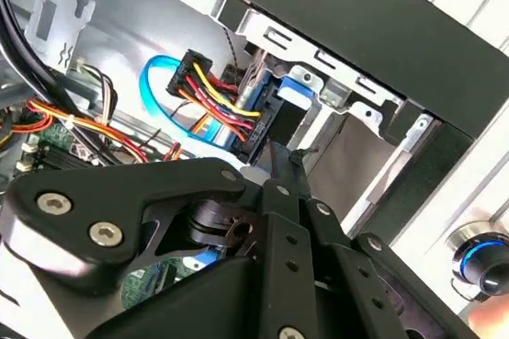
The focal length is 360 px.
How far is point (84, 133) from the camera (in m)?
0.26
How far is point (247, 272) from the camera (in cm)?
8.6
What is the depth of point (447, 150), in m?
0.17
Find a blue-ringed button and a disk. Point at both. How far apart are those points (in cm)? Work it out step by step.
Blue-ringed button: pixel (483, 260), depth: about 36.8 cm
Disk: pixel (288, 96), depth: about 17.4 cm
Gap in the image plane: about 24.9 cm
Depth gap = 36.8 - 17.4 = 19.4 cm
Total distance = sqrt(gap in the image plane^2 + depth gap^2) = sqrt(24.9^2 + 19.4^2) = 31.6 cm
